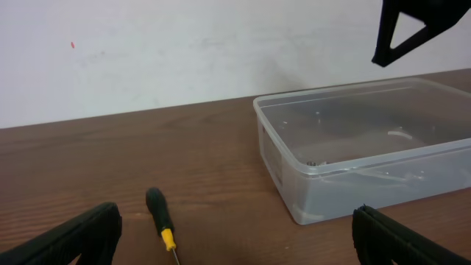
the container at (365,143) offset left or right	Right by 22.7 centimeters.
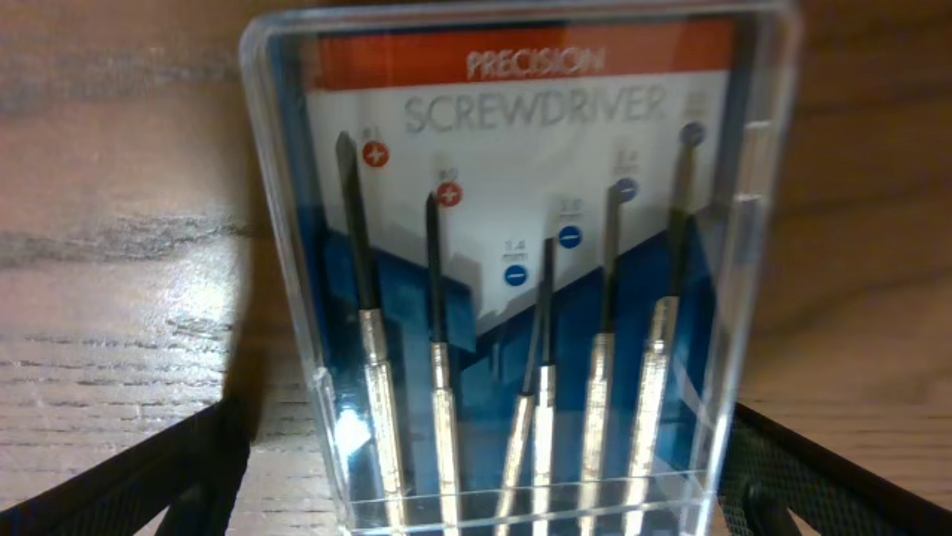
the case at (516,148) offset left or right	Right by 0.7 centimeters.
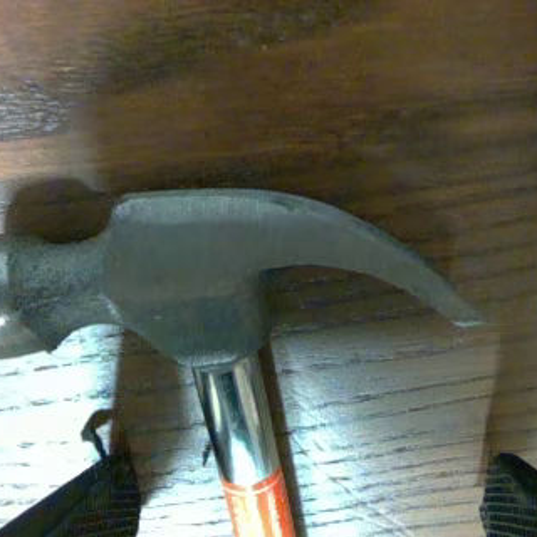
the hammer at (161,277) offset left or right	Left by 1.7 centimeters.
